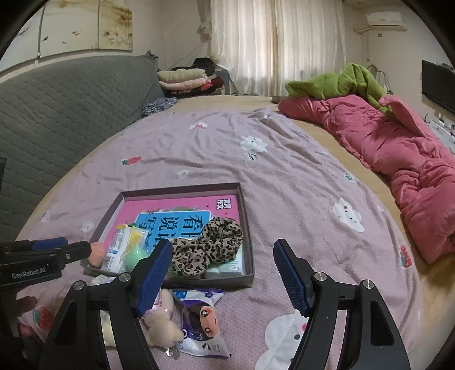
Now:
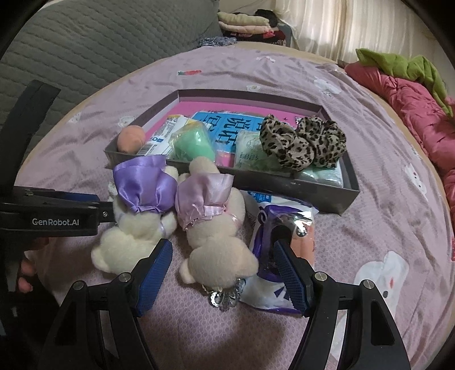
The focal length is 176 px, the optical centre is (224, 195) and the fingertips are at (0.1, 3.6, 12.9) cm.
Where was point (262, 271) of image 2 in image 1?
[191, 335]
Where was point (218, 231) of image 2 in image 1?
[158, 319]
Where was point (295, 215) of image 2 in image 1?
[200, 304]
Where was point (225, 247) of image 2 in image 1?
[164, 327]
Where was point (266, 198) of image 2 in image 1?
[182, 295]
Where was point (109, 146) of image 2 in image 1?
[83, 262]
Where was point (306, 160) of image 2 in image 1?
[203, 267]
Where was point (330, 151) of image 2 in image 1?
[222, 254]
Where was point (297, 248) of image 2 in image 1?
[205, 323]
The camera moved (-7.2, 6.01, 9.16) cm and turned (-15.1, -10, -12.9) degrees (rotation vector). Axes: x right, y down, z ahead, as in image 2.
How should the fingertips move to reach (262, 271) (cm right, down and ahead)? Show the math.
Match in image 1: (191, 335)
Lens distortion: too large to triangulate
Estimated depth ≈ 12.7 cm
Right of the camera ≈ 3.0 cm
Down from the camera ≈ 5.9 cm
Offset = (right, down, depth) - fingertips = (3.0, 5.9, 12.7) - (0.1, 3.6, 12.9) = (2.9, 2.3, -0.2) cm
Would closing now pinch that exact spot? no
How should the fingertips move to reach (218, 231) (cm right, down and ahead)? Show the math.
Match in image 1: (158, 319)
Lens distortion: too large to triangulate
Estimated depth ≈ 12.7 cm
Right of the camera = (x - centre x) × depth / focal length = (218 - 224) × 12.7 / 176 = -0.4 cm
Down from the camera = (y - centre y) × depth / focal length = (231 - 195) × 12.7 / 176 = 2.6 cm
Offset = (right, down, depth) - fingertips = (-0.4, 2.6, 12.7) - (0.1, 3.6, 12.9) = (-0.5, -1.0, -0.2) cm
Would closing now pinch that exact spot? yes
